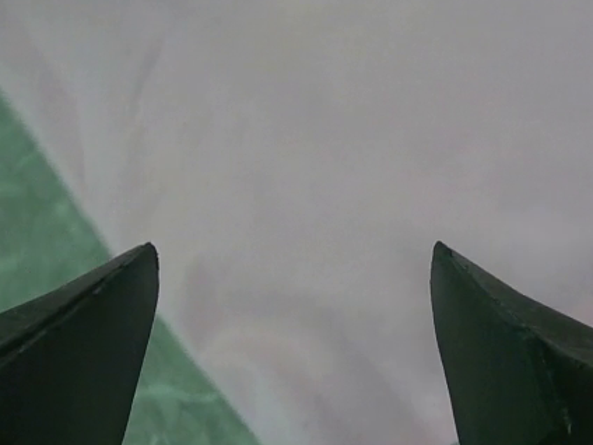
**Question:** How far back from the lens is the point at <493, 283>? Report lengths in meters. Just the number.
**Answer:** 0.114

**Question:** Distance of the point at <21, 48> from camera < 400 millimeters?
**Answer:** yes

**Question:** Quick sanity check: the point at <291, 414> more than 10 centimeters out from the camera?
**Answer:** yes

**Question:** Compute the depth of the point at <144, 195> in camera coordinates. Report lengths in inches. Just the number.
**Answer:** 11.0

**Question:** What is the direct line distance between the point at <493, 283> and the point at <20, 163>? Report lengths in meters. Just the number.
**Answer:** 0.279

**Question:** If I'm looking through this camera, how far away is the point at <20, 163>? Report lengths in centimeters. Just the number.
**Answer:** 30.8

